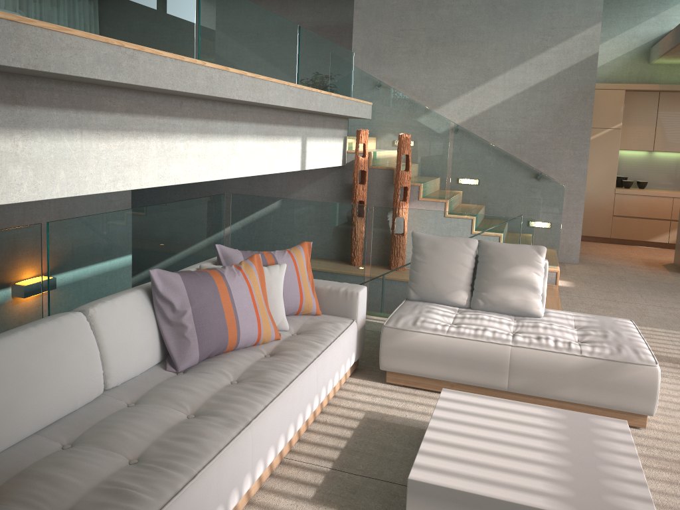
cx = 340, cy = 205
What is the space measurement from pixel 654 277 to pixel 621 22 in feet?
15.5

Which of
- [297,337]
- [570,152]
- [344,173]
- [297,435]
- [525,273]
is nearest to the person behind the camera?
[297,435]

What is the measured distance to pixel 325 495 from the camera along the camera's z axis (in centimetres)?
258

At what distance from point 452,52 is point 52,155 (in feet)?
20.6

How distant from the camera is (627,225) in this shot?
31.0 feet

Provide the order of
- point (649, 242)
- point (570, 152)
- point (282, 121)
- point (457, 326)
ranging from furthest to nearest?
point (649, 242), point (570, 152), point (282, 121), point (457, 326)

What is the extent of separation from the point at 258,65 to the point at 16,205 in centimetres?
222

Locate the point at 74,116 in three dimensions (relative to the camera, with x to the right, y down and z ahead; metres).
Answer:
(-1.33, -0.45, 2.94)

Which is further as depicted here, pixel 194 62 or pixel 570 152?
pixel 570 152

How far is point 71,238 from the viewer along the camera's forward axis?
368 cm

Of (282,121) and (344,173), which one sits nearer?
(282,121)

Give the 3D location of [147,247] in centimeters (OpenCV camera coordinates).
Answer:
(-145, 31, 442)

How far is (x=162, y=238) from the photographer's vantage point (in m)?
4.59

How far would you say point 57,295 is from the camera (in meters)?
3.60

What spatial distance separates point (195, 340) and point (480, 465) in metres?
1.45

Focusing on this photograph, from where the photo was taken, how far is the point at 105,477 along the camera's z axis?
1968mm

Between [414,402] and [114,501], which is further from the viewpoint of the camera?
[414,402]

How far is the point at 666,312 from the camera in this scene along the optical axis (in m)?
5.70

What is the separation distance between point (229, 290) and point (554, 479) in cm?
174

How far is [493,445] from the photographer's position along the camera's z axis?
257cm

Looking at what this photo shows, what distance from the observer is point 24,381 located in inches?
86.0

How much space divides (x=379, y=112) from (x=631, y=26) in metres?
5.37

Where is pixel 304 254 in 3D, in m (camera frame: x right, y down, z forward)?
(-0.23, 0.32, 3.84)
